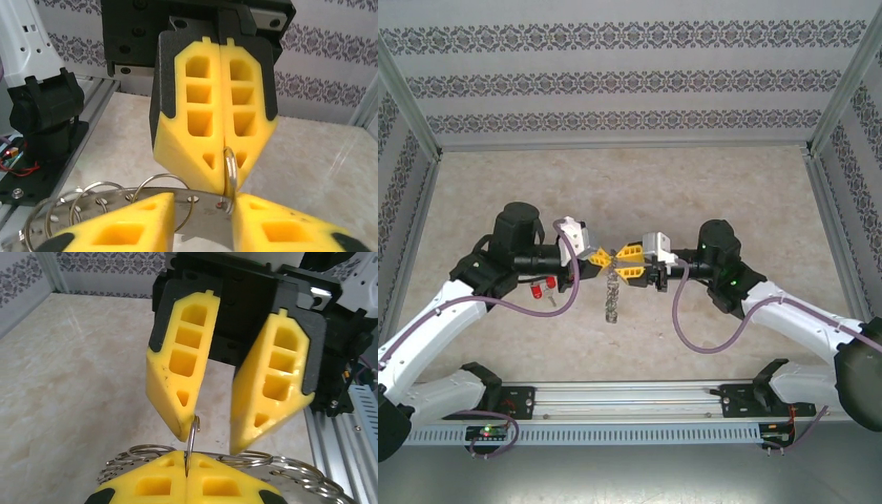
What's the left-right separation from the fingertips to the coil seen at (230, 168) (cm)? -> 1.0 centimetres right
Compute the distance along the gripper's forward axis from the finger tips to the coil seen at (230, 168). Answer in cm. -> 1.0 centimetres
